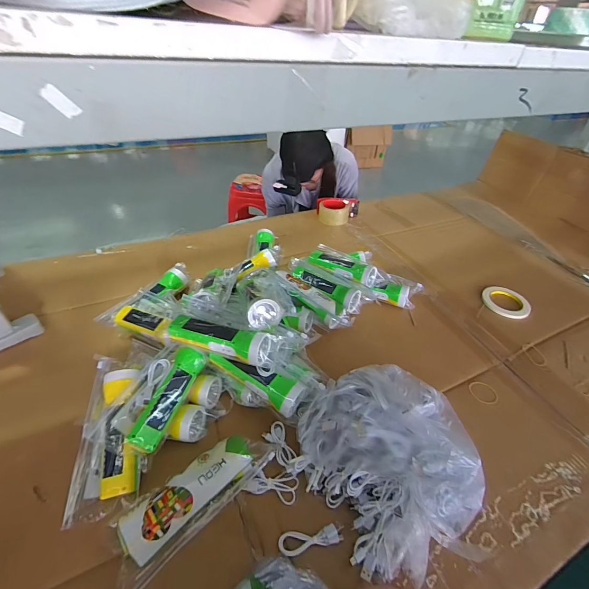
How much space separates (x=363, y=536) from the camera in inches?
16.55

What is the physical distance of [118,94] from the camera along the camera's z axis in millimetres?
174

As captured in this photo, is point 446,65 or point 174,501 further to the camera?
point 174,501

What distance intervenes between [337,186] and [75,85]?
1.302 meters

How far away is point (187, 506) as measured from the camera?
1.392 feet

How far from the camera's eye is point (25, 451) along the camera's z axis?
51.9cm

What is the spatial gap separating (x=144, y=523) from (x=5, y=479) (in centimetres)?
23.6

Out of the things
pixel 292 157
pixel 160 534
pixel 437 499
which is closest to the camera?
pixel 437 499

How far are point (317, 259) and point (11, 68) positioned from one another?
64.9 centimetres

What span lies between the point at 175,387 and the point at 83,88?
1.403 feet

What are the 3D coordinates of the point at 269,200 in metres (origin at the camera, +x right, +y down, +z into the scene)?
(-0.111, -0.435, 1.467)

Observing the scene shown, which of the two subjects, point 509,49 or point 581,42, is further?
point 581,42

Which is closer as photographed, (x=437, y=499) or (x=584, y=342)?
(x=437, y=499)

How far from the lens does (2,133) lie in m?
0.167

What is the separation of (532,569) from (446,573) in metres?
0.108

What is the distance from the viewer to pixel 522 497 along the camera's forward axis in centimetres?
45.3

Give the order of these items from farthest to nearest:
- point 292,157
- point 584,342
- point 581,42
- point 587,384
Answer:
point 292,157 → point 584,342 → point 587,384 → point 581,42

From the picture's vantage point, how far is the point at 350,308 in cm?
68.7

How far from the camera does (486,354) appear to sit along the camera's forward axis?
64.1 centimetres

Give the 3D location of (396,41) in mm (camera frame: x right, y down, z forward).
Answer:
(70, -173, 208)

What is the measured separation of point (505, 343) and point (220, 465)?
23.91 inches

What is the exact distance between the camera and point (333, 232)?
1046mm

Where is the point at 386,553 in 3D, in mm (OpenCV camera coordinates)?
(116, 322, 401)
